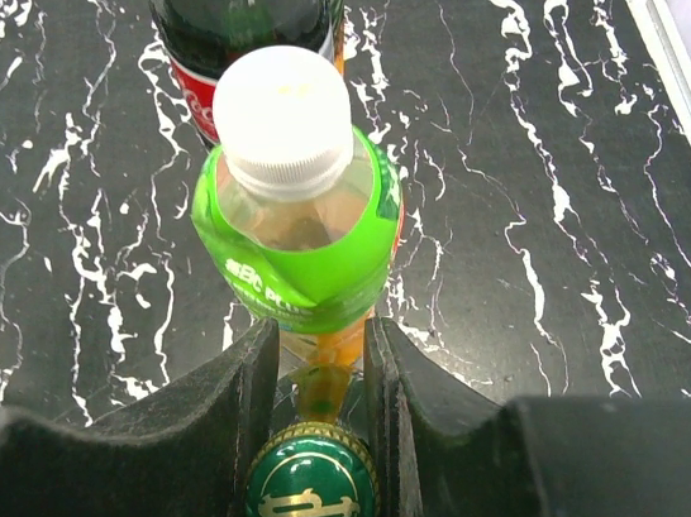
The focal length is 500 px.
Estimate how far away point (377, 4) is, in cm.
39.8
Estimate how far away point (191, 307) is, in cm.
31.4
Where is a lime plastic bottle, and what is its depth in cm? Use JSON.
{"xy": [296, 209], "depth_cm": 12.1}
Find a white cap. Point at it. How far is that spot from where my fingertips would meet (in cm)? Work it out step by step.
Where the fingertips would meet: pixel (323, 326), depth ~ 14.9 cm
White cap: pixel (282, 119), depth ~ 10.4 cm
Forward = object depth - fingertip depth = 10.4 - 14.9 = -4.5 cm
Right of the fingertips ~ -0.6 cm
Down from the fingertips ~ -4.8 cm
Distance = sqrt(forward**2 + right**2 + down**2) = sqrt((-4.5)**2 + (-0.6)**2 + (-4.8)**2) = 6.6 cm
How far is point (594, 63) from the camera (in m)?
0.383
